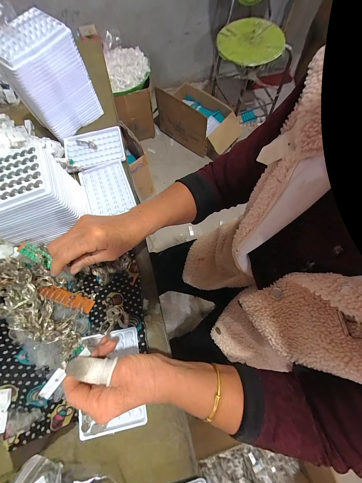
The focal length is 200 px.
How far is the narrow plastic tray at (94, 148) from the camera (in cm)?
44.4
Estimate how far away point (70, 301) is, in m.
0.331
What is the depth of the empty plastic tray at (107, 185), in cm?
41.4
